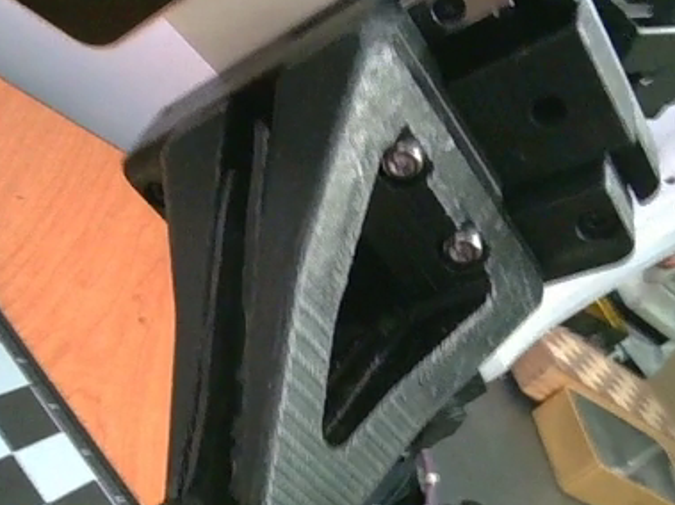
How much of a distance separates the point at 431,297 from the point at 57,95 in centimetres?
63.2

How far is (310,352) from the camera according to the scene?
98mm

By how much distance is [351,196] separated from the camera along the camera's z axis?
107 mm

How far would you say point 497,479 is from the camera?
649 millimetres

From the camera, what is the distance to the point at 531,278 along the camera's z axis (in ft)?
0.46

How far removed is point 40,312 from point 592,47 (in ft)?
1.30

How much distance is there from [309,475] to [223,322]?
0.087 feet

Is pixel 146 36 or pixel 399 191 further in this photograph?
pixel 146 36

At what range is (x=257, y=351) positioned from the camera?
0.10 metres

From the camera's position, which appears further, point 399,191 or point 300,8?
point 300,8

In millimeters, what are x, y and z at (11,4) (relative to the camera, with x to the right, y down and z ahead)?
(-294, -224, 628)

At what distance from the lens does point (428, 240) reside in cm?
12.7

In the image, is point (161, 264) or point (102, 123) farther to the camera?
point (102, 123)

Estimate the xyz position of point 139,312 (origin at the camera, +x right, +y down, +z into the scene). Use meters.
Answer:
(-0.143, 0.043, 0.496)

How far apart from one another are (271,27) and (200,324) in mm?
72

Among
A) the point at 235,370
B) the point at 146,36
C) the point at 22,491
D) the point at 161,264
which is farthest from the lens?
the point at 146,36

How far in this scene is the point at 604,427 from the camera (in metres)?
0.79

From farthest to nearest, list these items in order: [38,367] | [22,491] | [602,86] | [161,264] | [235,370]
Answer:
[161,264] > [38,367] > [22,491] > [602,86] > [235,370]

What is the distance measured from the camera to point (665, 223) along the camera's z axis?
403mm

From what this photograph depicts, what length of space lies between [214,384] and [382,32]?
0.204 ft

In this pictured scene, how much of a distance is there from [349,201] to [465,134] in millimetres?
37

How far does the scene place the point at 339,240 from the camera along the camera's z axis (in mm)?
105

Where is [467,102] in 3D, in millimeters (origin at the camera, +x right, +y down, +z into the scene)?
(24, -28, 131)
